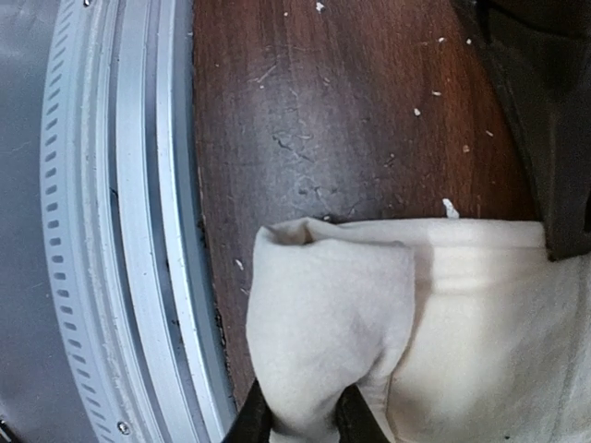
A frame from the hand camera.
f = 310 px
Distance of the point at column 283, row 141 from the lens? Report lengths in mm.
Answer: 110
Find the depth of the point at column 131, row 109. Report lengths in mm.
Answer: 133
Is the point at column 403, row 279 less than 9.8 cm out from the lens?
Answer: Yep
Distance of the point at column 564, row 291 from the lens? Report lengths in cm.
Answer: 7.0
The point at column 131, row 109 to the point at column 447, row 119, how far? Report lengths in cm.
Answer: 13.9
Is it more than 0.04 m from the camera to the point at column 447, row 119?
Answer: Yep
